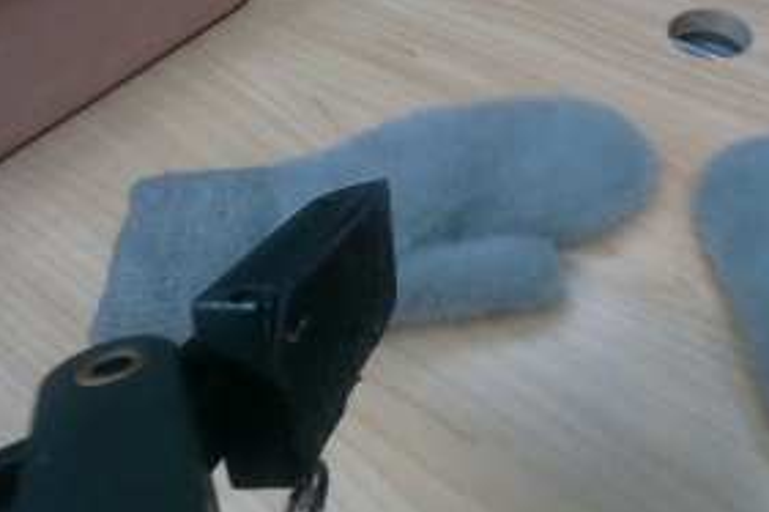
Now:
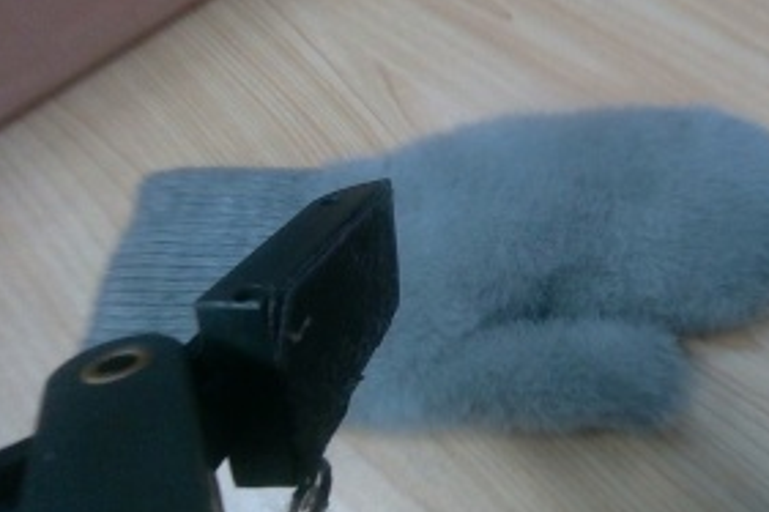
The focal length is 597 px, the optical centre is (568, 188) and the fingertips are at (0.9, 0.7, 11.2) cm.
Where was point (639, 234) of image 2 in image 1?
[519, 177]
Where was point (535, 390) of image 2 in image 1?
[454, 284]
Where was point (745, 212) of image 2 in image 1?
[594, 158]
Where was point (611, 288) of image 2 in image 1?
[503, 215]
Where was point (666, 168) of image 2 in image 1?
[535, 134]
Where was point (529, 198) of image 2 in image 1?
[438, 160]
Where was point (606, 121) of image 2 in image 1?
[490, 108]
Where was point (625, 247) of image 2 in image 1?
[510, 187]
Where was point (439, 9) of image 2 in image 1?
[358, 53]
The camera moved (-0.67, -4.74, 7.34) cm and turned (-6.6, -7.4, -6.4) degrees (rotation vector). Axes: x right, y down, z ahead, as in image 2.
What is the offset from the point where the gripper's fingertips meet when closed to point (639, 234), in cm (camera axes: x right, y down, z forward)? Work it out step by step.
Match in image 1: (519, 177)
Lens distortion: small
Without the rotation = (519, 177) rotated by (6.6, 7.4, 6.4) degrees = (601, 107)
Shift in y = 107 - 234 = -127 px
Pixels from centre = 107 - 188 = -81 px
Depth = (focal length * move down - pixels from centre * move ahead) / shift = (597 * (-4.74) - (-81) * 7.34) / (-127) = (-2829.78 - (-594.54)) / (-127) = -2235.24 / (-127) = 17.6 cm
Right of the camera = (x - centre x) * depth / focal length = (639 - 568) * 17.6 / 597 = 2.1 cm
Down from the camera = (y - centre y) * depth / focal length = (234 - 188) * 17.6 / 597 = 1.4 cm
From the fingertips = (right, down, depth) - fingertips = (2.1, 1.4, 17.6) - (0.9, 0.7, 11.2) = (1.2, 0.7, 6.4) cm
Would closing now pinch that exact spot? no
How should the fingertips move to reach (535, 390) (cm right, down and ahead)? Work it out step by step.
Match in image 1: (454, 284)
Lens distortion: small
Without the rotation = (454, 284) rotated by (6.6, 7.4, 6.4) degrees = (527, 205)
Shift in y = 205 - 390 = -185 px
Pixels from centre = 205 - 188 = 17 px
Depth = (focal length * move down - pixels from centre * move ahead) / shift = (597 * (-4.74) - 17 * 7.34) / (-185) = (-2829.78 - 124.78) / (-185) = -2954.56 / (-185) = 16.0 cm
Right of the camera = (x - centre x) * depth / focal length = (535 - 568) * 16.0 / 597 = -0.9 cm
Down from the camera = (y - centre y) * depth / focal length = (390 - 188) * 16.0 / 597 = 5.4 cm
From the fingertips = (right, down, depth) - fingertips = (-0.9, 5.4, 16.0) - (0.9, 0.7, 11.2) = (-1.8, 4.7, 4.8) cm
Would closing now pinch that exact spot? no
